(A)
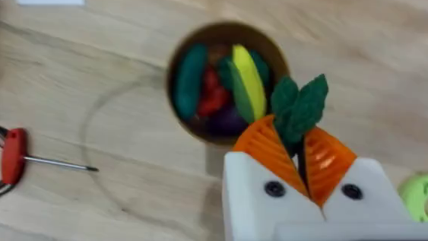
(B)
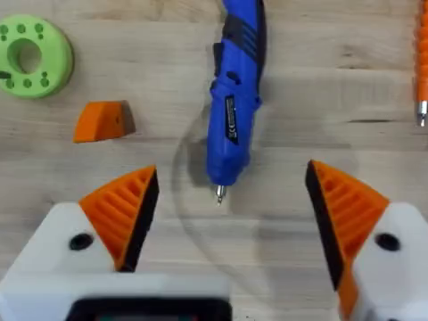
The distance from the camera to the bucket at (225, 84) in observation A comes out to 14.2 in.
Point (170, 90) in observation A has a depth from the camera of 13.4 in.
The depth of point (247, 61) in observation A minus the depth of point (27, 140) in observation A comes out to -2.7 in.
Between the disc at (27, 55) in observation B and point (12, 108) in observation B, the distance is 2.5 in.
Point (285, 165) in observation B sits 15.0 in from the camera.
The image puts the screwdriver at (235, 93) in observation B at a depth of 13.1 in.
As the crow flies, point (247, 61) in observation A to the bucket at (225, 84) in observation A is 1.8 in.
